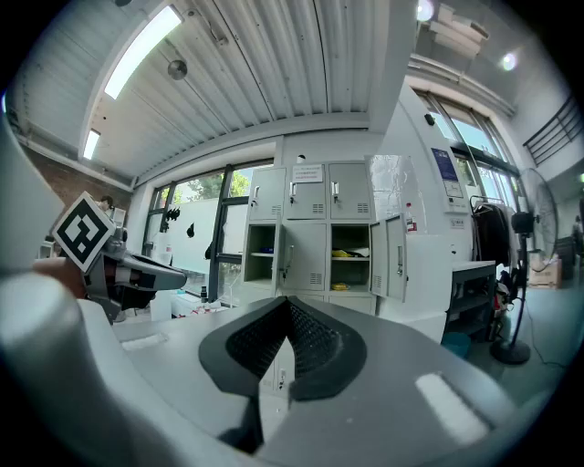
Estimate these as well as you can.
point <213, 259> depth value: 1.8 m
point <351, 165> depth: 0.9 m
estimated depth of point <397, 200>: 0.8 m
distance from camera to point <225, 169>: 2.1 m
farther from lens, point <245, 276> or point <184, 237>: point <184, 237>
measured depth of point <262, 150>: 1.8 m
